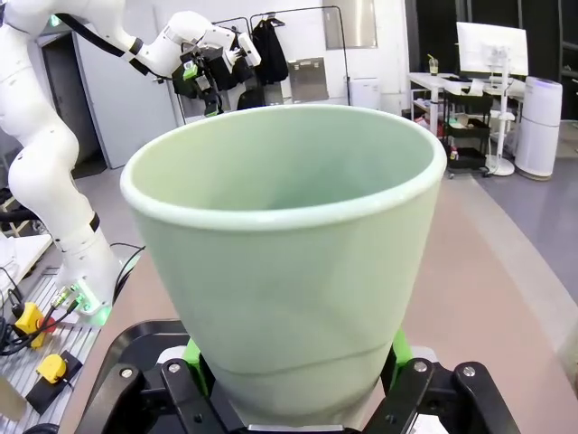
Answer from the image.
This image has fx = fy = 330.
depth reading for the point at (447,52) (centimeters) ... 333.6
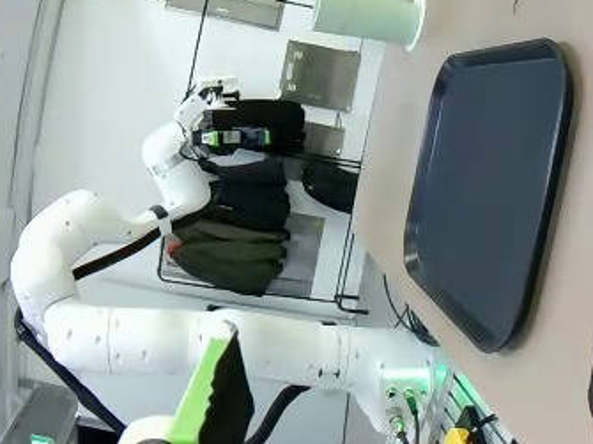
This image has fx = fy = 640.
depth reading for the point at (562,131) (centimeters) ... 43.9
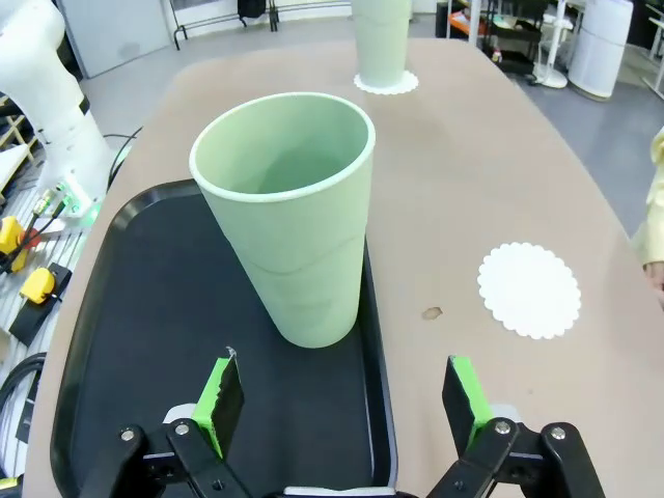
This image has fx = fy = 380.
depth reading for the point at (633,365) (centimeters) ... 23.5
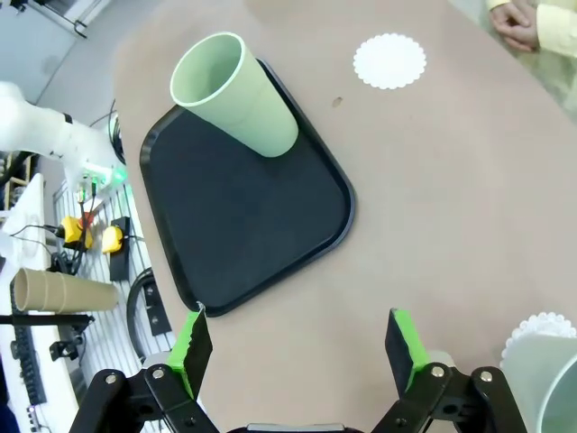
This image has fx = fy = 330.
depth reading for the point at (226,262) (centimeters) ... 40.9
